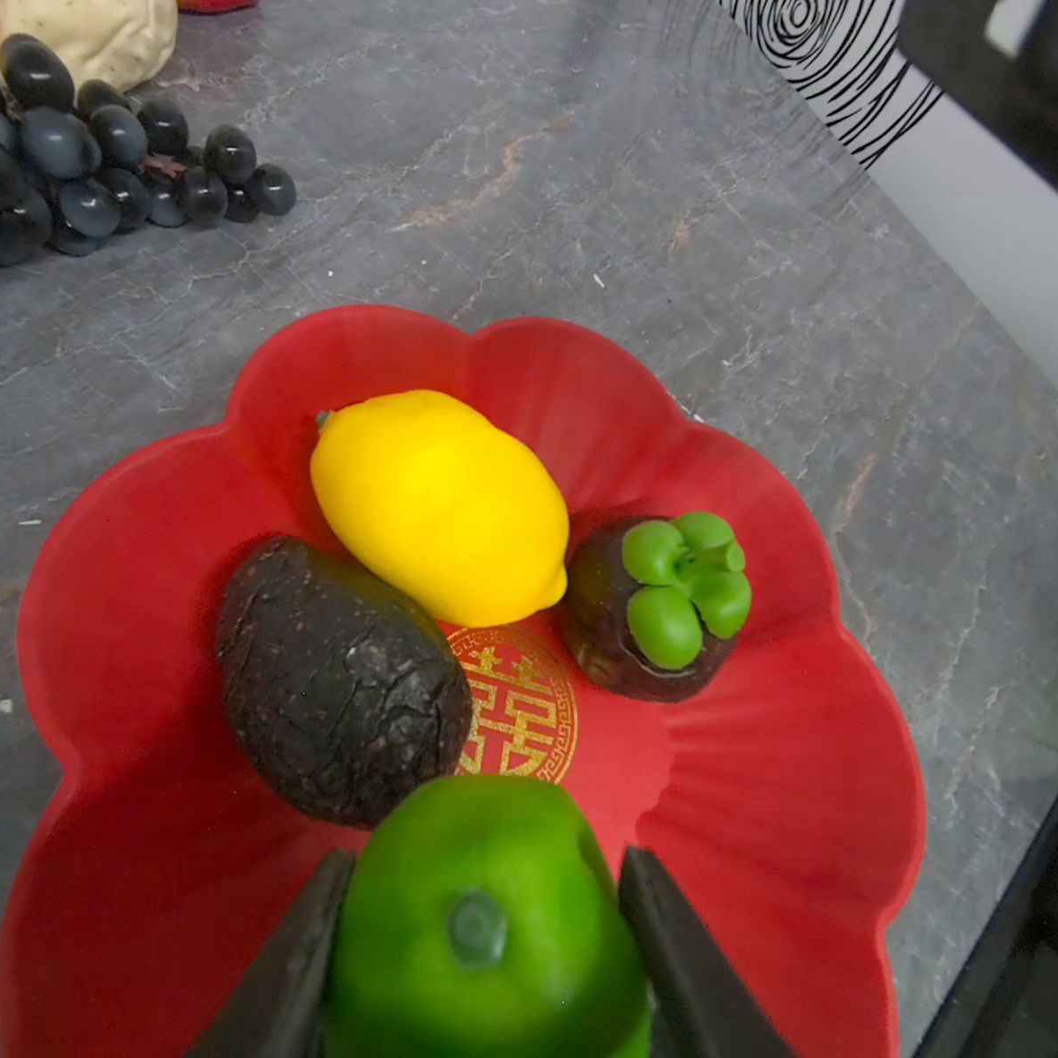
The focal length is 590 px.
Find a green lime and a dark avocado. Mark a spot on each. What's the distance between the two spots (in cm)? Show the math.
Green lime: at (484, 924), depth ≈ 7.2 cm
Dark avocado: at (339, 684), depth ≈ 14.1 cm
Difference in the image plane ≈ 3.7 cm
Depth difference = 14.1 - 7.2 = 6.9 cm
Distance = √(difference in the image plane² + depth difference²) = √(3.7² + 6.9²) = 7.8 cm
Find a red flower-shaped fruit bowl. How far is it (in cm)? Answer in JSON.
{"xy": [794, 806], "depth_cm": 19.8}
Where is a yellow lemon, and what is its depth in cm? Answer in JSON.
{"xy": [440, 509], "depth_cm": 16.3}
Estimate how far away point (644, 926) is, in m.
0.078
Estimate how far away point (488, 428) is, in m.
0.173
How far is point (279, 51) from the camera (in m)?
0.316
